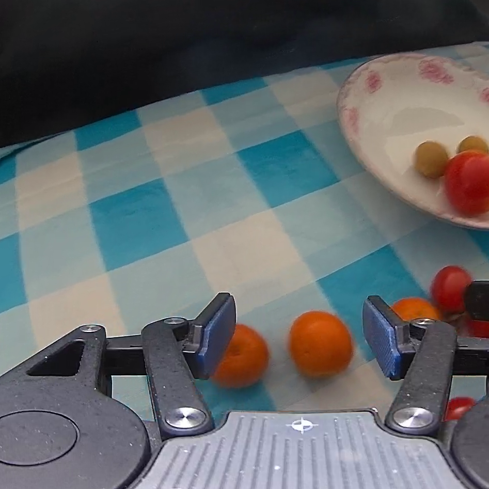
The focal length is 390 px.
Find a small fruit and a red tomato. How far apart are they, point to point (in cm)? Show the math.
Small fruit: pixel (321, 347), depth ≈ 16.4 cm
Red tomato: pixel (473, 176), depth ≈ 21.3 cm
Offset across the image ≈ 12.3 cm
Depth offset = 21.3 - 16.4 = 4.9 cm
Distance = √(offset across the image² + depth offset²) = √(12.3² + 4.9²) = 13.2 cm
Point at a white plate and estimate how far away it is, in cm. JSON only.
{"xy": [398, 102], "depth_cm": 28.7}
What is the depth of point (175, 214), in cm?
22.1
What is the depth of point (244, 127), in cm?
26.9
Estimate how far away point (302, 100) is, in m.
0.290
